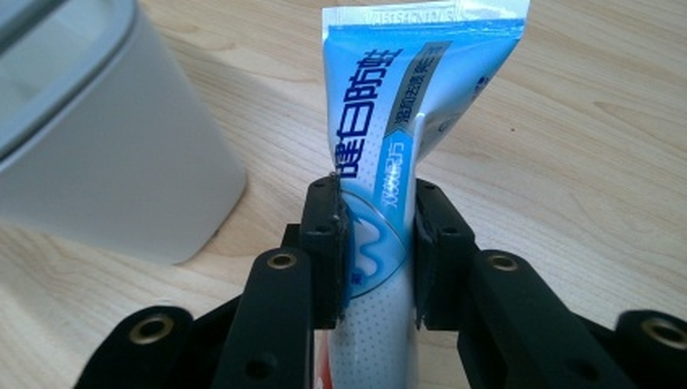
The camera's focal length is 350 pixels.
How much farther the grey rectangular container at column 88, row 153 is than pixel column 477, row 252 from the camera: 21mm.
How much farther pixel column 70, row 320 is than pixel column 175, row 148 from the camera: 50mm.
How much farther pixel column 494, row 114 is than pixel column 153, row 243 from the camera: 56mm.
The camera depth at pixel column 551, row 49 is 218mm.
